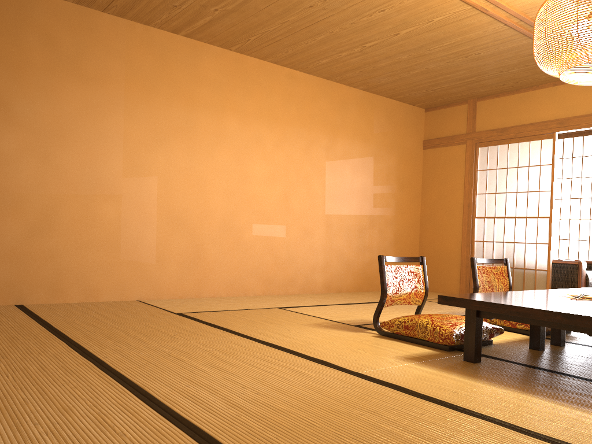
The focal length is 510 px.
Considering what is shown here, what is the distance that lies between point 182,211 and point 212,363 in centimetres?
262

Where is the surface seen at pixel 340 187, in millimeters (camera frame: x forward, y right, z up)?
(6156, 538, 543)

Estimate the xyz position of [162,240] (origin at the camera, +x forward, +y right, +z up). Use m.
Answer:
(4.79, -1.25, -0.08)

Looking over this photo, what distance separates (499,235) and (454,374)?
7.81 m

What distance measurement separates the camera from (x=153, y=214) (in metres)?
4.73

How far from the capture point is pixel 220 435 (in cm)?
162

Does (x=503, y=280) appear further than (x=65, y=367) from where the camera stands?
Yes

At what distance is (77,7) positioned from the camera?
169 inches

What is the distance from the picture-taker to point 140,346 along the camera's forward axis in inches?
111

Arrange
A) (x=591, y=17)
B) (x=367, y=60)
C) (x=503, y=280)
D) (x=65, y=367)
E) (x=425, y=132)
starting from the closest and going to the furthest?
(x=65, y=367)
(x=591, y=17)
(x=503, y=280)
(x=367, y=60)
(x=425, y=132)

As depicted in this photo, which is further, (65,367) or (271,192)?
(271,192)

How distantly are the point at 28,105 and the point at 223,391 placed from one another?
3.18 meters

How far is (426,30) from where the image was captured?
449 cm

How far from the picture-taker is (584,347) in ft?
11.2

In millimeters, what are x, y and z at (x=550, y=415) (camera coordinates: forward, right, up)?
(1965, 974, -704)

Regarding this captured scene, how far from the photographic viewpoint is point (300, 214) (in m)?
5.79

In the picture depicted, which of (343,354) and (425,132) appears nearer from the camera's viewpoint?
(343,354)

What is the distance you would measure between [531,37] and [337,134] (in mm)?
2324

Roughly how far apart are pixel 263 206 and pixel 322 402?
364 cm

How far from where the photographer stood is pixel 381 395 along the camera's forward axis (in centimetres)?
213

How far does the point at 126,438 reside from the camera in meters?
1.56

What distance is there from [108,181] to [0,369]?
250cm

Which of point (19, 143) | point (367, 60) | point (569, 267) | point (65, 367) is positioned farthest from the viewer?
point (569, 267)
